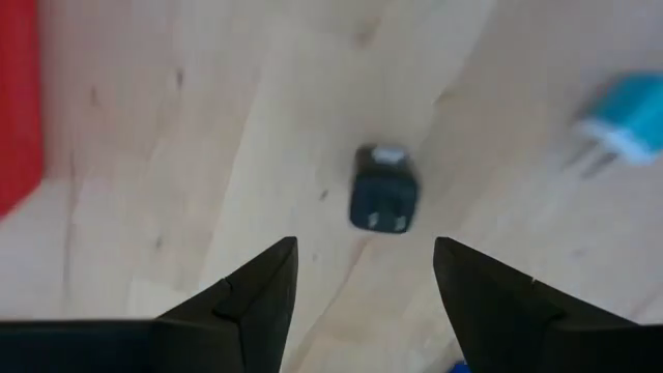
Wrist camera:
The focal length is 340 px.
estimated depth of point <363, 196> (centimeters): 16.8
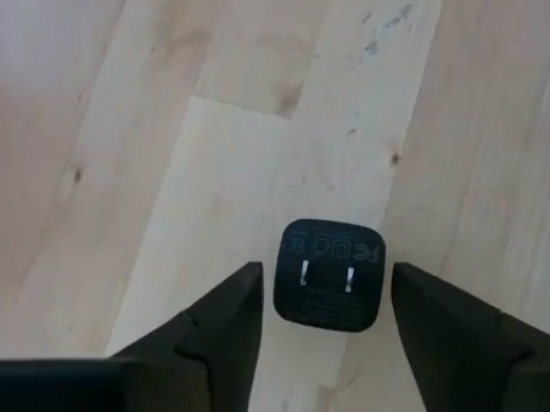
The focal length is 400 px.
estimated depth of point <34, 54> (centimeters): 18.9
